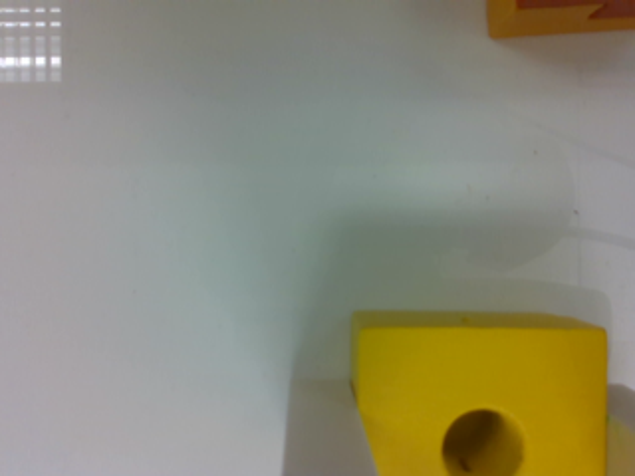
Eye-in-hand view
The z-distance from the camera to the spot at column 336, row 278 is 0.15m.
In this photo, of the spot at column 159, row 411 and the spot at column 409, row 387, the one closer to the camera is the spot at column 409, row 387.
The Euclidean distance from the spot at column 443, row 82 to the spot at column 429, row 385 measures 0.07m.
